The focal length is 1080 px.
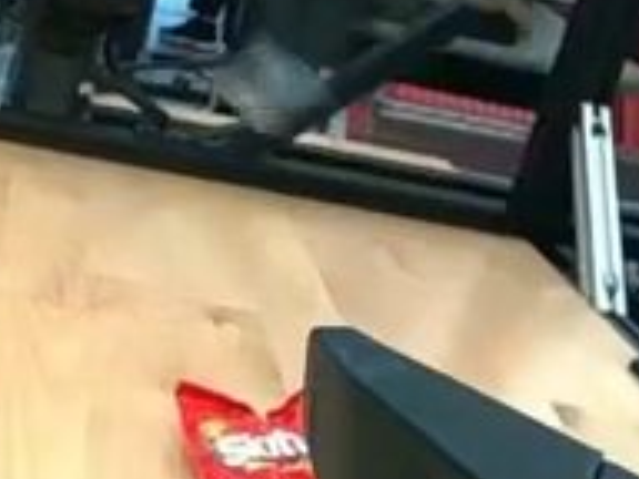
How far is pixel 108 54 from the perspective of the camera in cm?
74.9

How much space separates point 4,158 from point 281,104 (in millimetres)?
284

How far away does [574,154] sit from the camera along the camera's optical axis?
831 mm

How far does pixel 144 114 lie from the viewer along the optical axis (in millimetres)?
779

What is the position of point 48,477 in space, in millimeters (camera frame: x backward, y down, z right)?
(-395, 89, -101)

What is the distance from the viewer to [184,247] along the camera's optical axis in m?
0.64

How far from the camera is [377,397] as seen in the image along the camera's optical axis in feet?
0.30

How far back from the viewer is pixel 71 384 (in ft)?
1.51

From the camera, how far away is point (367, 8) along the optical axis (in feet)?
1.55

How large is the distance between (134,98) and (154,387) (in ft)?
1.11

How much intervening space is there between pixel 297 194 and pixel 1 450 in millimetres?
429

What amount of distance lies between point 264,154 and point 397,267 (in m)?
0.15

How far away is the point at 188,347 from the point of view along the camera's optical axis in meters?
0.52

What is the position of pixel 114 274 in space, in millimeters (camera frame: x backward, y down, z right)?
(-576, 19, -111)

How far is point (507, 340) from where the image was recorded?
653mm

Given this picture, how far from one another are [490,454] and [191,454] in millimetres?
359

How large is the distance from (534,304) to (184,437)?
0.33 metres

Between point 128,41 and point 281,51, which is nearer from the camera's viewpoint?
point 281,51

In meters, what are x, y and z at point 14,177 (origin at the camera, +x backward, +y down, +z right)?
(-0.666, -0.039, -0.193)
